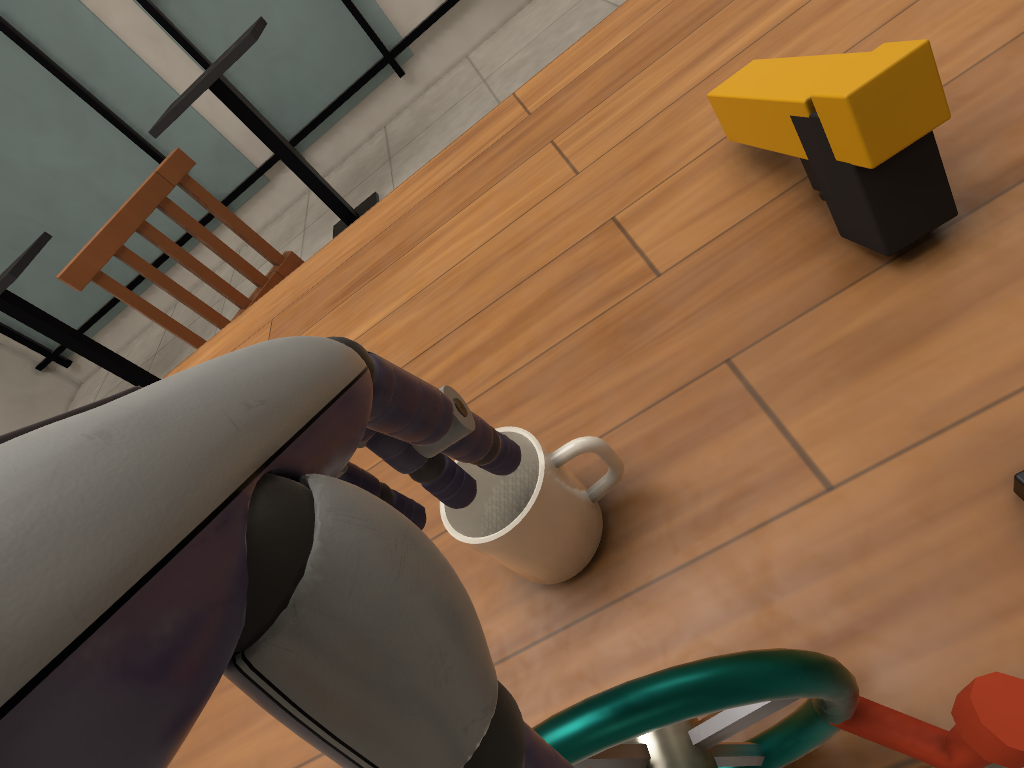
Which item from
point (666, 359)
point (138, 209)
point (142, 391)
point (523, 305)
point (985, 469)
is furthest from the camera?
point (138, 209)

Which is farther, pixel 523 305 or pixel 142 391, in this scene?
pixel 523 305

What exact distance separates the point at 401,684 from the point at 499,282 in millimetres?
631

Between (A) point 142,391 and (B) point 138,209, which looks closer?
(A) point 142,391

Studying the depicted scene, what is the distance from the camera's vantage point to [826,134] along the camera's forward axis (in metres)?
0.369

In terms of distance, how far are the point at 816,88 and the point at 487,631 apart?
17.48 inches

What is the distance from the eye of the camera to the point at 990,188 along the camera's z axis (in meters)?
0.398

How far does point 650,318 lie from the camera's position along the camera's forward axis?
51.2cm

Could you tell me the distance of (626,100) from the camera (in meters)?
0.764

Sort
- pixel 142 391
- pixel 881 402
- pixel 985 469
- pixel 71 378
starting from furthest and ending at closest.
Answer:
pixel 71 378
pixel 881 402
pixel 985 469
pixel 142 391

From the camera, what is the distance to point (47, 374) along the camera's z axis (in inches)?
196.57

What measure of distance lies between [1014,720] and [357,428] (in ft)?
0.784

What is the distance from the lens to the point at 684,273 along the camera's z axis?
0.520 m

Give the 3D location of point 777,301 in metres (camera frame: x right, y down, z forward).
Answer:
(0.210, -0.065, 0.445)

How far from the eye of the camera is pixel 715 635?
0.337 metres

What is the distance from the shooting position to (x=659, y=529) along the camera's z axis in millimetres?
394

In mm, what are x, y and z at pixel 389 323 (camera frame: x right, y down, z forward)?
(-171, -85, 788)

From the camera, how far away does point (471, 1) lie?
393.6cm

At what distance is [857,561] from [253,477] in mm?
344

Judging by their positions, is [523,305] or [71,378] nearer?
[523,305]

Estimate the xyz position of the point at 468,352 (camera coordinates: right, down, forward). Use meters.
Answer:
(-0.050, -0.036, 0.642)

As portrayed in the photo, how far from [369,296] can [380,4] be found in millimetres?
3899

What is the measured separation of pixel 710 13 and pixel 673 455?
67.4 cm
